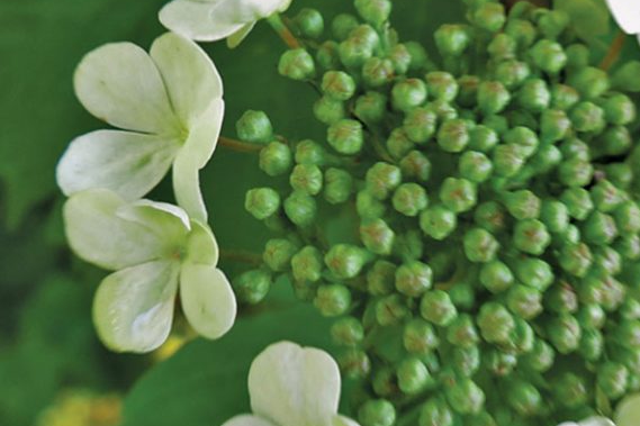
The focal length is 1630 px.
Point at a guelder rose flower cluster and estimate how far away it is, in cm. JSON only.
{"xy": [461, 238], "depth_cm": 15.5}
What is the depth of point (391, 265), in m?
0.15
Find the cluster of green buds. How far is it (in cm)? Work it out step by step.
Position in the image: (476, 218)
Endpoints: (309, 10), (618, 397)
Apparent span = √((618 − 309)² + (397 − 10)²) = 495 px
Physical span ≈ 4.7 cm
Depth = focal length × physical span ÷ apparent span = 1630 × 4.7 ÷ 495 = 15.5 cm
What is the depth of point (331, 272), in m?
0.15
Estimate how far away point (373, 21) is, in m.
0.16
